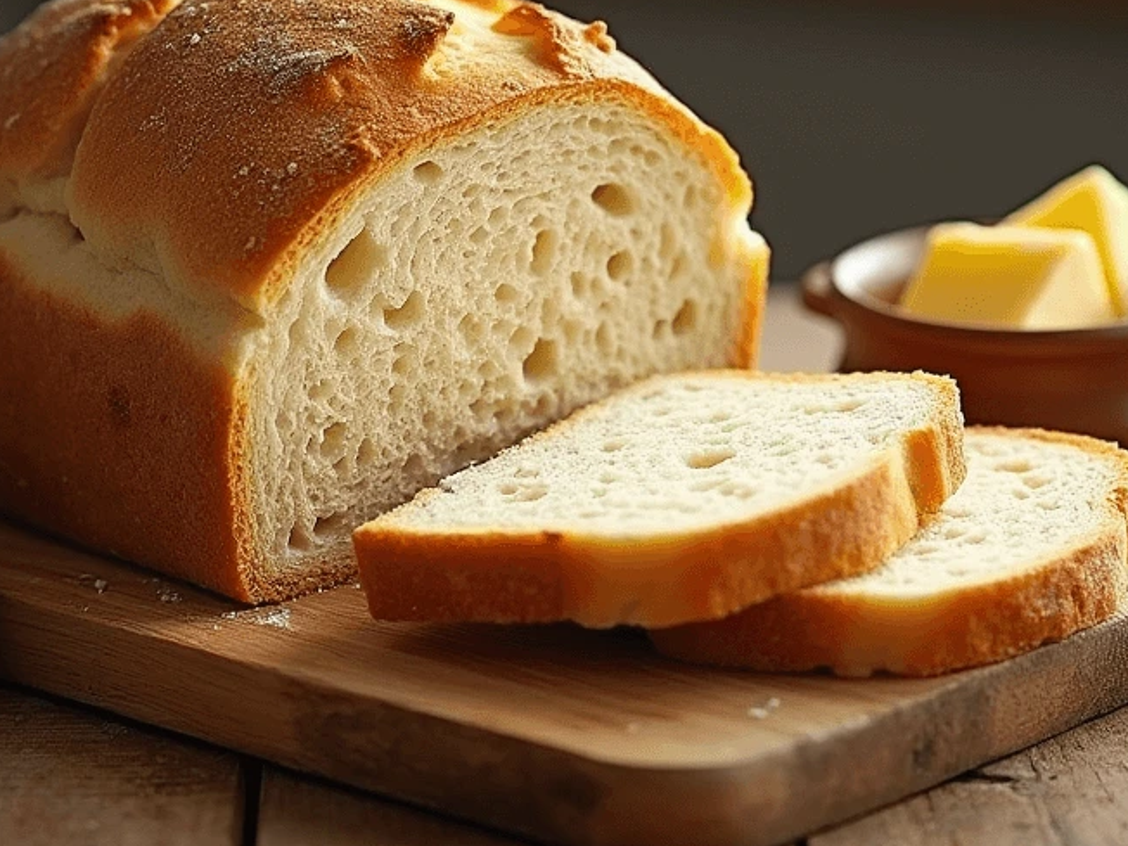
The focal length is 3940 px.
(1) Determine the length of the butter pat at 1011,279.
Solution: 4.6 centimetres
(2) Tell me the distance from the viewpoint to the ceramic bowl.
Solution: 92.0 centimetres
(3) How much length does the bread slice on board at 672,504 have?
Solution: 12.8 centimetres
